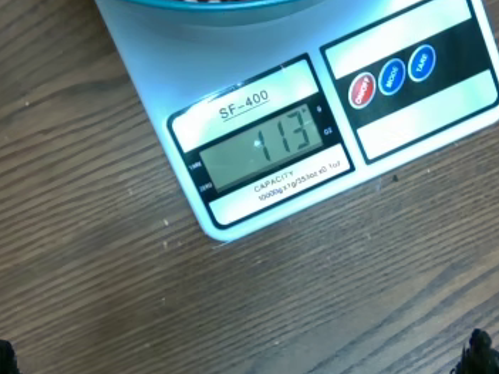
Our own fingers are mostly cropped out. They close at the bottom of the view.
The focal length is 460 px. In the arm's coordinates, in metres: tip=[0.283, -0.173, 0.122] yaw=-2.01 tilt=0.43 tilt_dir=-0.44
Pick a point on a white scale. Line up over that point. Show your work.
White scale: at (299, 101)
Where the gripper would land: (244, 267)
Gap right in the picture ≈ 0.023 m
Gap up in the picture ≈ 0.077 m
Picture right, in the arm's axes = (cos(yaw), sin(yaw)) = (cos(-2.01), sin(-2.01)) = (-0.425, -0.905)
Picture up, in the arm's axes = (-sin(yaw), cos(yaw)) = (0.905, -0.425)
Move = gap right × picture right + gap up × picture up = 0.023 × (-0.425, -0.905) + 0.077 × (0.905, -0.425) = (0.060, -0.054) m
Target = tip + move = (0.283, -0.173) + (0.060, -0.054) = (0.343, -0.227) m
Length of the move = √(0.060² + (-0.054)²) = 0.081 m
Lined up before moving (within 0.02 m)? 0.081 ≥ 0.02, so no
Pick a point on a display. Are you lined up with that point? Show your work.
Display: at (283, 137)
Where the gripper would land: (244, 267)
Gap right in the picture ≈ 0.017 m
Gap up in the picture ≈ 0.061 m
Picture right, in the arm's axes = (cos(yaw), sin(yaw)) = (cos(-2.01), sin(-2.01)) = (-0.425, -0.905)
Picture up, in the arm's axes = (-sin(yaw), cos(yaw)) = (0.905, -0.425)
Move = gap right × picture right + gap up × picture up = 0.017 × (-0.425, -0.905) + 0.061 × (0.905, -0.425) = (0.048, -0.041) m
Target = tip + move = (0.283, -0.173) + (0.048, -0.041) = (0.331, -0.214) m
Length of the move = √(0.048² + (-0.041)²) = 0.063 m
Lined up (within 0.02 m)? 0.063 ≥ 0.02, so no
